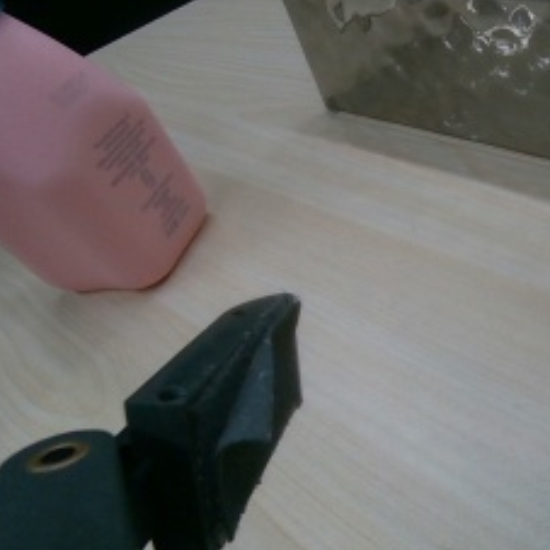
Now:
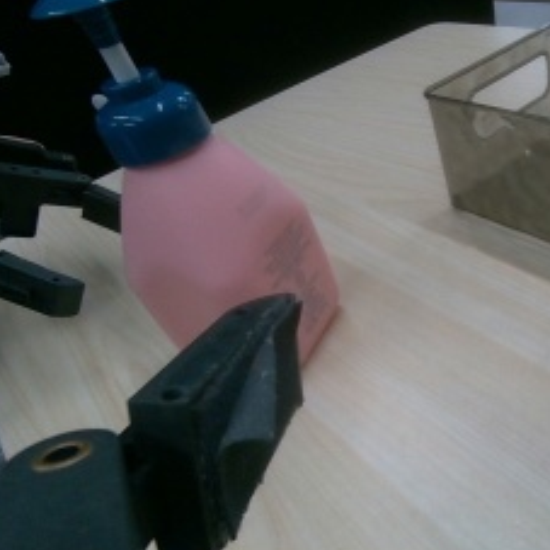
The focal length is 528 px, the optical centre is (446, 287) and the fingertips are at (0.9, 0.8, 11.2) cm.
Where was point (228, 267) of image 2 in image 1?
[50, 162]
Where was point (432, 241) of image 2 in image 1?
[305, 143]
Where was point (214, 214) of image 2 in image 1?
[20, 101]
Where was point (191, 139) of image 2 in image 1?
out of view
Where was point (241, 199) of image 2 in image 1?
[53, 85]
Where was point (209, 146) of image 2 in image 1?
[0, 25]
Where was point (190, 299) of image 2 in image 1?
[13, 200]
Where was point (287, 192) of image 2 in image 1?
[116, 84]
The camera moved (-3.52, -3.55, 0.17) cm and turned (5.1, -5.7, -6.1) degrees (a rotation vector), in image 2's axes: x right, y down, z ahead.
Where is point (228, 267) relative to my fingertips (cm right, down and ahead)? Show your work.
Same point in image 1: (50, 162)
Lens distortion: small
Without the rotation = (50, 162) rotated by (-5.1, 5.7, 6.1) degrees = (144, 182)
Shift in y = 182 - 267 = -85 px
Pixels from centre = 182 - 287 = -105 px
Depth = (focal length * move down - pixels from centre * move ahead) / shift = (528 * (-3.55) - (-105) * 0.17) / (-85) = (-1874.4 - (-17.85)) / (-85) = -1856.55 / (-85) = 21.8 cm
Right of the camera = (x - centre x) * depth / focal length = (228 - 446) * 21.8 / 528 = -9.0 cm
Down from the camera = (y - centre y) * depth / focal length = (267 - 287) * 21.8 / 528 = -0.8 cm
Offset = (right, down, depth) - fingertips = (-9.0, -0.8, 21.8) - (0.9, 0.8, 11.2) = (-9.9, -1.6, 10.6) cm
Is that point where the fingertips would close? no
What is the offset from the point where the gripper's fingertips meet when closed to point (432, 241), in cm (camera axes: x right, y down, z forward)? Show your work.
Same point in image 1: (305, 143)
Lens distortion: small
Without the rotation = (305, 143) rotated by (-5.1, 5.7, 6.1) degrees = (375, 184)
Shift in x = 375 - 432 = -57 px
Pixels from centre = 375 - 446 = -71 px
Depth = (focal length * move right - pixels from centre * move ahead) / shift = (528 * (-3.52) - (-71) * 0.17) / (-57) = (-1858.56 - (-12.07)) / (-57) = -1846.49 / (-57) = 32.4 cm
Right of the camera = (x - centre x) * depth / focal length = (432 - 446) * 32.4 / 528 = -0.9 cm
Down from the camera = (y - centre y) * depth / focal length = (241 - 287) * 32.4 / 528 = -2.8 cm
Offset = (right, down, depth) - fingertips = (-0.9, -2.8, 32.4) - (0.9, 0.8, 11.2) = (-1.8, -3.6, 21.2) cm
Is that point where the fingertips would close? no
